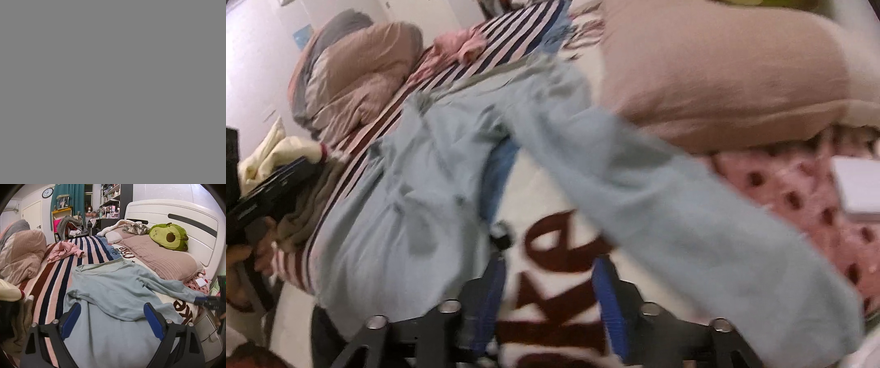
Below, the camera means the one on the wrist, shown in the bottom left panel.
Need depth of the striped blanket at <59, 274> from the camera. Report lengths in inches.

about 15.7 inches

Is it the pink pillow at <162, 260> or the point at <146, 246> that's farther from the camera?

the point at <146, 246>

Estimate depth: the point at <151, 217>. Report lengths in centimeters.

about 75.5 centimeters

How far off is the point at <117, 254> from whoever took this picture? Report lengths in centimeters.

about 60.1 centimeters

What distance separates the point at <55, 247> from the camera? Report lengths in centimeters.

about 78.5 centimeters

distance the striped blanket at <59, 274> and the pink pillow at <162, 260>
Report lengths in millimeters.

about 550 millimeters

